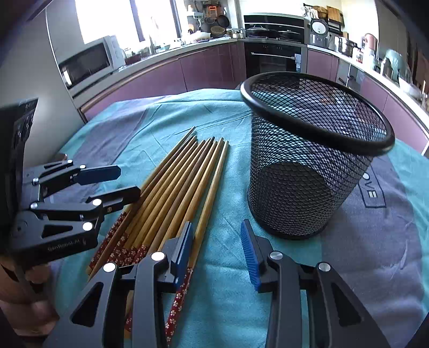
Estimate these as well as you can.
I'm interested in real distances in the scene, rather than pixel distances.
Measured point to point, the point at <172, 176> and the point at <108, 74> are 88.7 centimeters apart.
In camera coordinates, the point at <182, 206> has a depth of 14.0 centimeters.
From the viewpoint of this photo, the point at <284, 212> is 9.6 centimeters away.
The camera depth at the point at <108, 74> is 58.3 centimeters.
Seen from the camera, the point at <267, 175> lies at a depth of 8.9 centimeters.
distance from the point at <267, 175> to the point at <229, 48> is roughly 210.6 centimeters
The camera sees the point at <122, 229> at a depth of 12.9 centimeters.
In the real scene, the point at <284, 212> and the point at <122, 229> are separated by 13.4 centimeters, point to point.
